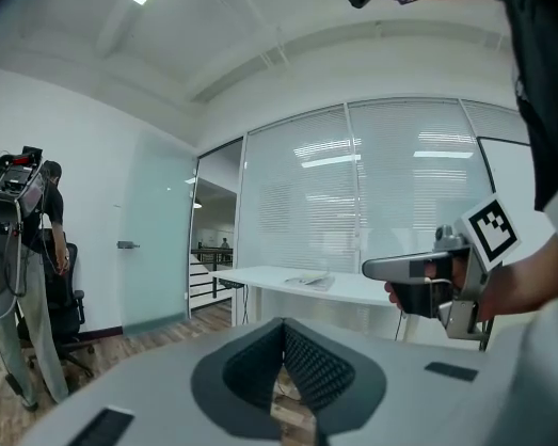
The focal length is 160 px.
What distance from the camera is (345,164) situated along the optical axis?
3.797 ft

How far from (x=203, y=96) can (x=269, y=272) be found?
275.6 centimetres

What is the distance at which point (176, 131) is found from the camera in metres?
1.776

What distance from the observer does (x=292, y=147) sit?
1391 mm

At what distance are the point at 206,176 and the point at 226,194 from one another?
703mm

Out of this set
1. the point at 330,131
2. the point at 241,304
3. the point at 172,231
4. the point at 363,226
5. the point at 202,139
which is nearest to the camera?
the point at 363,226

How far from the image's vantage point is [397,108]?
100.8 centimetres

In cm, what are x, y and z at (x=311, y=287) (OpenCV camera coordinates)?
(12.8, 25.6, 60.1)

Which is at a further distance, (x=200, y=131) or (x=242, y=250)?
(x=200, y=131)

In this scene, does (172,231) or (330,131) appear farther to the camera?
(172,231)

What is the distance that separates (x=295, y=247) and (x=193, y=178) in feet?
5.437

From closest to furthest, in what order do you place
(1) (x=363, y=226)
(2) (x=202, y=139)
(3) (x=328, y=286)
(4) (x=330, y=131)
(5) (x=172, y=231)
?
1. (3) (x=328, y=286)
2. (1) (x=363, y=226)
3. (4) (x=330, y=131)
4. (5) (x=172, y=231)
5. (2) (x=202, y=139)

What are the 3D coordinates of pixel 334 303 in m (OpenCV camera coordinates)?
(0.393, 0.563, 1.015)

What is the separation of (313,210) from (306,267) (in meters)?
0.435

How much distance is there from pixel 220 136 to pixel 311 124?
115.6 centimetres

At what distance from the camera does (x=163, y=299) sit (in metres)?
1.512

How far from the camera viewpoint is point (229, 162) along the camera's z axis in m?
2.753

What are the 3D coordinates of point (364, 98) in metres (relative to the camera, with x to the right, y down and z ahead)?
(0.720, -1.078, 1.112)

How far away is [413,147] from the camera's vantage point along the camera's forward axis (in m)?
0.932

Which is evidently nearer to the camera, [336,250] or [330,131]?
[336,250]

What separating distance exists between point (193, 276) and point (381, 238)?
2.771 metres

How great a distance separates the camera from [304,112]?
4.440 ft

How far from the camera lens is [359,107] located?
3.810 feet
